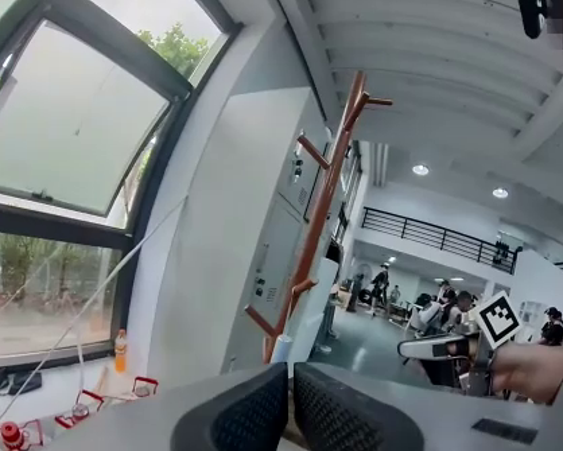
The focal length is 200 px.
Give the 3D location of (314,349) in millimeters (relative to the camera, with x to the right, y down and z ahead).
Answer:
(366, 1367, 1966)

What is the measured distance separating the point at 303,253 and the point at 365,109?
8.061 ft

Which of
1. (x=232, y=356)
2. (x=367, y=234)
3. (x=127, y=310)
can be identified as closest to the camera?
(x=232, y=356)

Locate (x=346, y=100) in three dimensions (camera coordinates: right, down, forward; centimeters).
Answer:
(71.0, -143.8, 214.0)

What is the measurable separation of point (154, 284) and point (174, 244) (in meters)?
0.23

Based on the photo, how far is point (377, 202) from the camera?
5.76m

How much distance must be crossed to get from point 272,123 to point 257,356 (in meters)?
1.05

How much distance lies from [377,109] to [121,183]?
2.55 metres

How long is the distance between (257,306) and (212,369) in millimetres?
303

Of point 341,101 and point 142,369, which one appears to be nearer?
point 142,369

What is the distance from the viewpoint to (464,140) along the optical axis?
1727 mm

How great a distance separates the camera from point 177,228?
0.86 metres

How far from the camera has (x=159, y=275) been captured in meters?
0.84

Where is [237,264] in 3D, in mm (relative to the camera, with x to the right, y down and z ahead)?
(-150, 131, 677)

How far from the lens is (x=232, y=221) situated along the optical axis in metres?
0.73

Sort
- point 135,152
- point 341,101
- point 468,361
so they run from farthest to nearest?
1. point 341,101
2. point 135,152
3. point 468,361

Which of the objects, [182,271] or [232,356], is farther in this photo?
[182,271]

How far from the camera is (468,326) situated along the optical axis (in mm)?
221

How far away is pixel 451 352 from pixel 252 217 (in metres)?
0.64

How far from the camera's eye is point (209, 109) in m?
1.00

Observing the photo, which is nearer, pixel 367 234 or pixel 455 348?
pixel 455 348

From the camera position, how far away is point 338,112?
2.30 m

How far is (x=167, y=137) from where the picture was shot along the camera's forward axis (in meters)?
1.01
